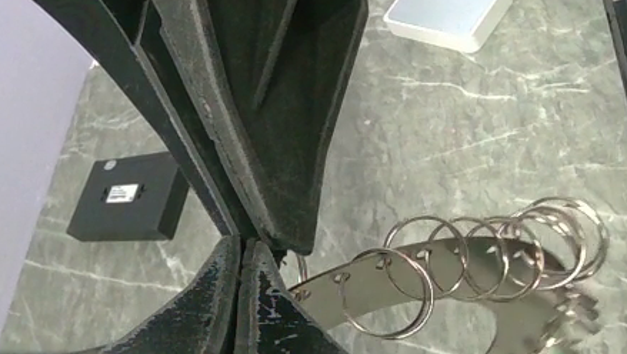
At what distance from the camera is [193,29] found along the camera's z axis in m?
0.14

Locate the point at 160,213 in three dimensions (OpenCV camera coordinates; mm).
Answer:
(-163, 39, 645)

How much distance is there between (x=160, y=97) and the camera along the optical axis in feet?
0.51

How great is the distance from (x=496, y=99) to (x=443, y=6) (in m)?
0.12

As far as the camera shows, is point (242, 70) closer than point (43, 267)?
Yes

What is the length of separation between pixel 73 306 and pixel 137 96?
0.59m

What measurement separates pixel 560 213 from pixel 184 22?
0.37m

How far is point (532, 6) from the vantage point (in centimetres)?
55.3

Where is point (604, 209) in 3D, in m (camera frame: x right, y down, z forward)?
(0.198, 0.022, 0.434)

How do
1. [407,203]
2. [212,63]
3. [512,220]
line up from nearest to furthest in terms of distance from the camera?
[212,63] → [512,220] → [407,203]

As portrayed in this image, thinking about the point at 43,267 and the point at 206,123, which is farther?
the point at 43,267

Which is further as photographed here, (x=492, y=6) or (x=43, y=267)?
(x=43, y=267)

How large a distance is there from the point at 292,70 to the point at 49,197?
74.8 cm

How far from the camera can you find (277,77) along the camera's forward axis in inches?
6.33

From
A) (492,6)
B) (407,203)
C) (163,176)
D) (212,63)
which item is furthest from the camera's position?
(163,176)

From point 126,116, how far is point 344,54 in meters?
0.70

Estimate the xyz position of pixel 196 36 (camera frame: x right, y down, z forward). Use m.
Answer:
(-0.028, -0.033, 0.144)

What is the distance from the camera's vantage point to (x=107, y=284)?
0.67 metres

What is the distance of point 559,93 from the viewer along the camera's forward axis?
1.628 ft

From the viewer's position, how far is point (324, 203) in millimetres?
566

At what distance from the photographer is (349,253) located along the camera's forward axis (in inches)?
20.67

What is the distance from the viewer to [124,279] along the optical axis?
657mm

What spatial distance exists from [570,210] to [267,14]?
34.8cm
